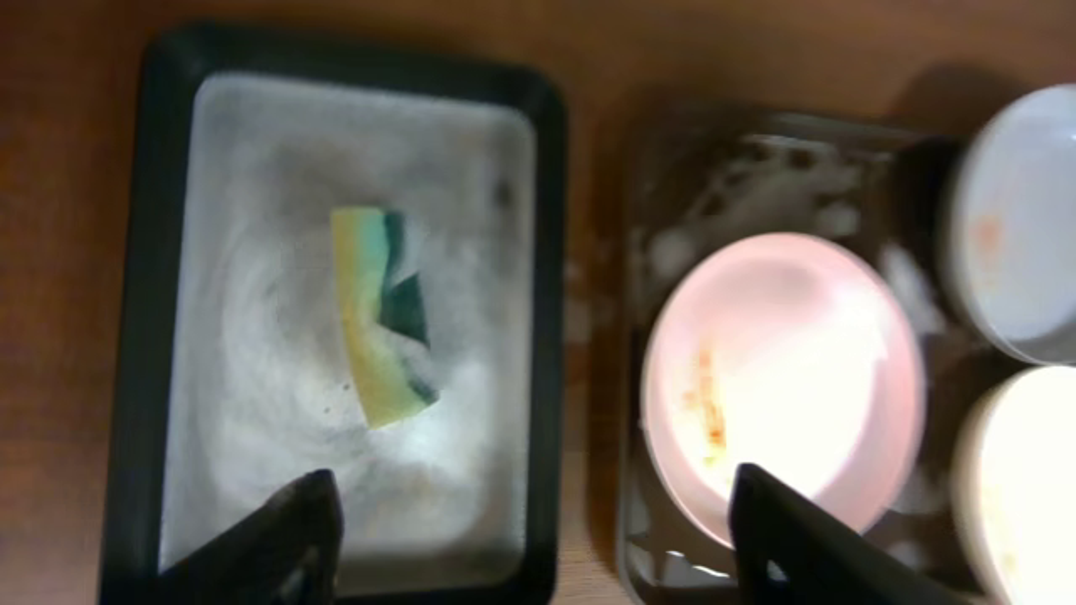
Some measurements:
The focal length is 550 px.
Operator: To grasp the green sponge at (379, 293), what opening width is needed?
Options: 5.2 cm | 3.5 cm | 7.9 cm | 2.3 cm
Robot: 3.5 cm
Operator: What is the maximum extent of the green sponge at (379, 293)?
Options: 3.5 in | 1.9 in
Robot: 3.5 in
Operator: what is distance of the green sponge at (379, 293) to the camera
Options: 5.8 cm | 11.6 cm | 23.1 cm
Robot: 23.1 cm
